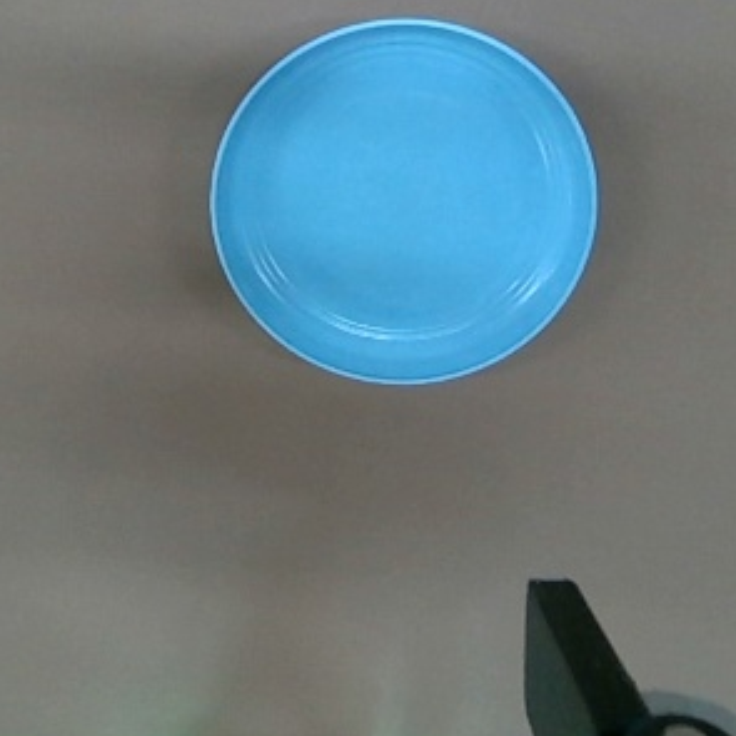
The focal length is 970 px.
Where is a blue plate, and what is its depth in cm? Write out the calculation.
Location: (405, 173)
Opposite edges: (213, 202), (595, 202)
Apparent size = 595 - 213 = 382 px
Physical size: about 19.6 cm
Distance from the camera = focal length * physical size / apparent size = 970 * 19.6 / 382 = 49.8 cm
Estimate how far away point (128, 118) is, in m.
0.513
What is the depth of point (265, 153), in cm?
50.7
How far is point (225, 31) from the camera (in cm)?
49.4
